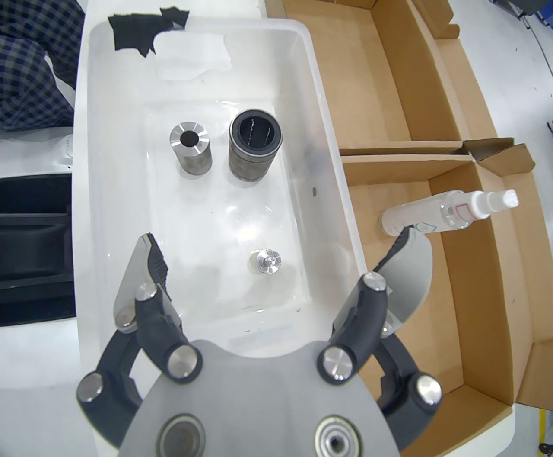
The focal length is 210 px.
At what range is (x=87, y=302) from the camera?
20.2cm

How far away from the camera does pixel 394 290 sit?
8.3 cm

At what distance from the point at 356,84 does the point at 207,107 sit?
232 millimetres

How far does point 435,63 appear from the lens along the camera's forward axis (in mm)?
263

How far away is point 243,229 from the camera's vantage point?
249 mm

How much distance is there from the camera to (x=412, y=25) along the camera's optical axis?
0.281 metres

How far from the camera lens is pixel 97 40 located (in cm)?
15.9

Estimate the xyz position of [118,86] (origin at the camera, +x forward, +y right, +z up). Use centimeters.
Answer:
(20.0, -15.4, 13.6)

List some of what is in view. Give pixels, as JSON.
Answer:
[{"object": "clear bin", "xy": [124, 190]}]

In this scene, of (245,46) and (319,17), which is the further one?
(319,17)

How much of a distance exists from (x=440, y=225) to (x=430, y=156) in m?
0.086

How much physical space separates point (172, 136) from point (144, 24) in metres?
0.094

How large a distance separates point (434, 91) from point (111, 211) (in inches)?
16.25

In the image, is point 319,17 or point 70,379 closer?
point 319,17

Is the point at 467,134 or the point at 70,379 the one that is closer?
the point at 467,134

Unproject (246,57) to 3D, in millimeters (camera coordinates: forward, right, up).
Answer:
(213, -24, 173)

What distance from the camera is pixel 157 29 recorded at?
16.9 centimetres

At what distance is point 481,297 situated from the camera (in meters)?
0.248
